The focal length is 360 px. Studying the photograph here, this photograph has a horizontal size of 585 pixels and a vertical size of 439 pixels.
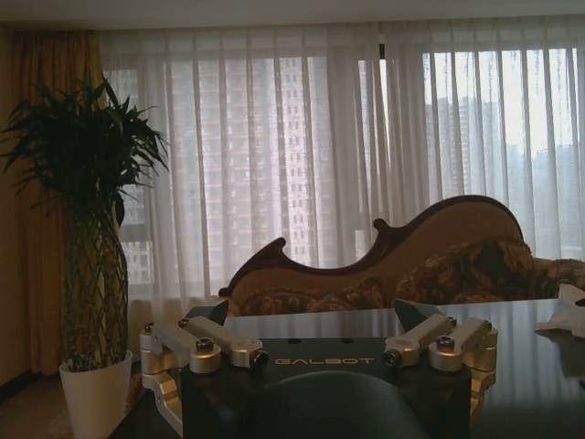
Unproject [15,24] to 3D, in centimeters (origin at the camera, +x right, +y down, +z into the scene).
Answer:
(-170.3, -122.3, 218.8)

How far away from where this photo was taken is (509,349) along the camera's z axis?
1.554ft

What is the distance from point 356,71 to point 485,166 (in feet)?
3.81

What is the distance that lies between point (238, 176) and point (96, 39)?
4.218ft

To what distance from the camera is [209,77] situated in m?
2.51

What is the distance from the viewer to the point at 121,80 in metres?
2.50

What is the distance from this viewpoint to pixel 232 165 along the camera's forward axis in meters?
2.52

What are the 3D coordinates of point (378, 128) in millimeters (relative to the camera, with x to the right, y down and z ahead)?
(610, -685, 2572)

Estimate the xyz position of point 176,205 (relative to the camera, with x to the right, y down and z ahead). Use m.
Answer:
(-0.817, -0.132, 2.517)

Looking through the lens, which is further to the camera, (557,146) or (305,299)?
(557,146)

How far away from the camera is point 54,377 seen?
7.814 ft

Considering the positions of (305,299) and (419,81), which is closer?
(305,299)

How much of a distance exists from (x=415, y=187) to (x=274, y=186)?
101.3 cm

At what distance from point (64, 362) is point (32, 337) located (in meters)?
0.81

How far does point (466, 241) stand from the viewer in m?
1.90

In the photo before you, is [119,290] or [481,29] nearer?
[119,290]

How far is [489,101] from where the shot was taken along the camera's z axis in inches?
102.38

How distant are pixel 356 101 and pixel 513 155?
3.967 ft

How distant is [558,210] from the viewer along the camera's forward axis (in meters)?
2.59

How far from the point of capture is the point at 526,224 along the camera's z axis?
2591mm

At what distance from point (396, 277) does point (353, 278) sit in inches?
8.77
